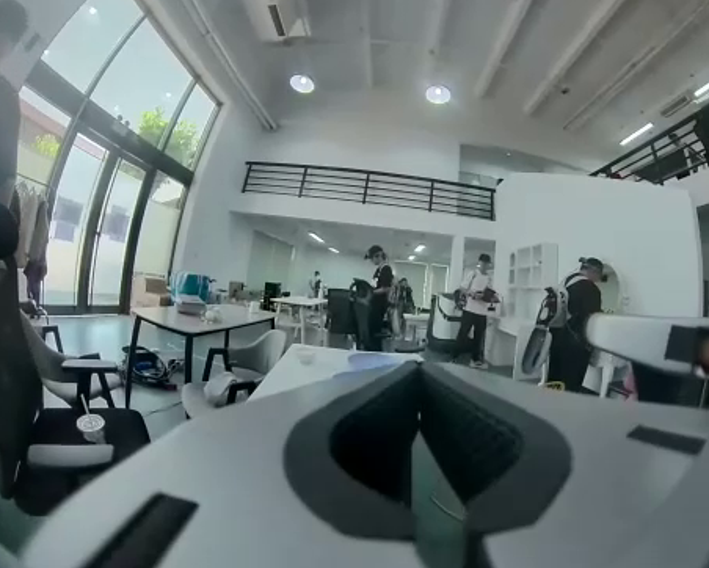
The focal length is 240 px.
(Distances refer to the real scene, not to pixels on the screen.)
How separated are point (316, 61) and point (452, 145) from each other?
3.857m

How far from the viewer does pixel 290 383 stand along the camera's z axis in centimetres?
83.6

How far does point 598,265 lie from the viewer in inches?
60.22

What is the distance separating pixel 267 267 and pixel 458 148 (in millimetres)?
6504

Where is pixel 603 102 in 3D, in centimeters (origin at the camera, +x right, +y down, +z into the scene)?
(575.8, -427.5, 261.9)

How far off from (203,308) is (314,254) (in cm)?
647.5

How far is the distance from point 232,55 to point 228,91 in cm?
83.3

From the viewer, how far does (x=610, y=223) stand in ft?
5.021

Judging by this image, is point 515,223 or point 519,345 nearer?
point 519,345

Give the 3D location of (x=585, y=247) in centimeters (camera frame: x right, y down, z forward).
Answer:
(269.4, -35.0, 193.7)

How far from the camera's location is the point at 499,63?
123.12 inches

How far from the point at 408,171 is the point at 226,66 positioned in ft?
14.732

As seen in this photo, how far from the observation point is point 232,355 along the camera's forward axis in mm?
1409

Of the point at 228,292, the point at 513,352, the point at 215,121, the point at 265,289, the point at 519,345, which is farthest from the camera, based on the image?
the point at 265,289

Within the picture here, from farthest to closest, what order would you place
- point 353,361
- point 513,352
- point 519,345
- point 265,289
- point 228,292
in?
point 265,289
point 228,292
point 513,352
point 519,345
point 353,361

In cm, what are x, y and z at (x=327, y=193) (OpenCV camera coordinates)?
(-67.8, -202.2, 522.3)

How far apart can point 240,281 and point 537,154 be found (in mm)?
8496

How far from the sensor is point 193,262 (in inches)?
180.05

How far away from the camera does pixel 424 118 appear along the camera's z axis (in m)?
4.772

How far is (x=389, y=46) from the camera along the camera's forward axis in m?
3.561

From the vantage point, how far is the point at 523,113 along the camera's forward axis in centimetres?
428.7

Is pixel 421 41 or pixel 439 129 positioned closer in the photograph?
pixel 421 41

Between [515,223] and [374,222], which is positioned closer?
[515,223]
